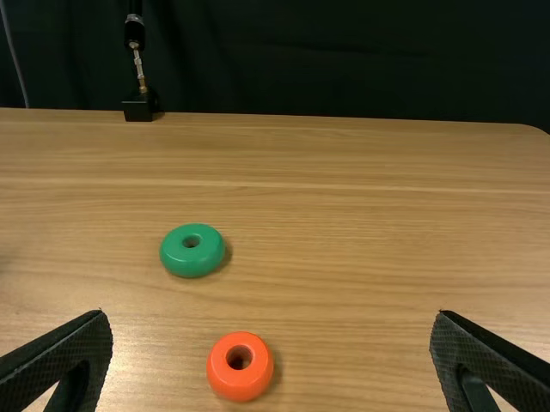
### depth from camera for the point at 254,87
Answer in inches.
~27.0 inches

### please estimate depth for the point at 264,24
Answer in inches.
~24.5 inches

### I'd like to know the distance between the point at 254,87 and the point at 264,24. Answer in inches.
~4.7 inches

### If you measured straight from the point at 319,291 to the point at 223,159 with a ruler, what would you get in inches?
~9.9 inches

### Along the viewing direction, how far away is the point at 160,70 in inches?
~27.0 inches

### Can you estimate how far the point at 405,31 is from the point at 160,70 in inches?
~19.0 inches

### Depth to the point at 319,291, please. Answer in inches.
~11.2 inches

### which one closer to camera, the point at 21,58 or the point at 223,159?
the point at 223,159

